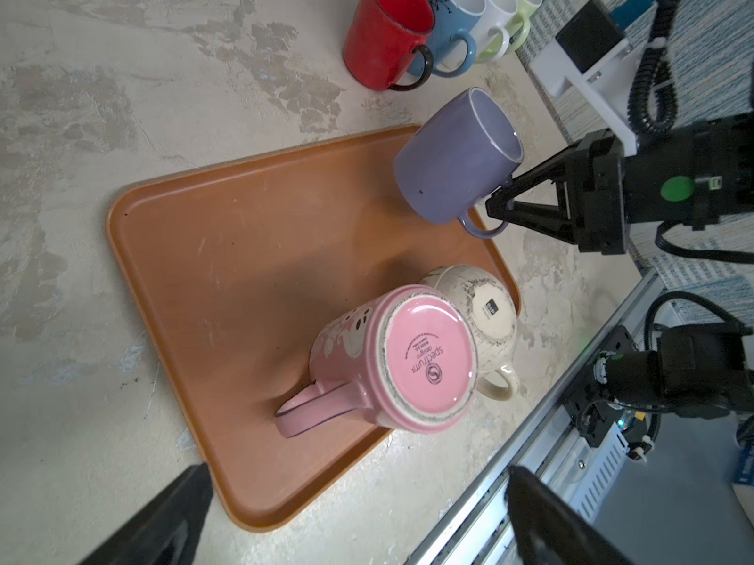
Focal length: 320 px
Suppose a haze effect is added that grows stronger toward the top of the picture; which of the pink mug at (x=393, y=358) or the red mug at (x=390, y=30) looks hazier?
The red mug
Sliding a ruler held flat across the picture from its bottom edge upward, which of the purple mug at (x=463, y=156) or the pink mug at (x=393, y=358) does the ruler reach first?
The pink mug
If the camera may only move in a straight line, which of the pink mug at (x=393, y=358) or the red mug at (x=390, y=30) is the longer trip to bump?
The red mug
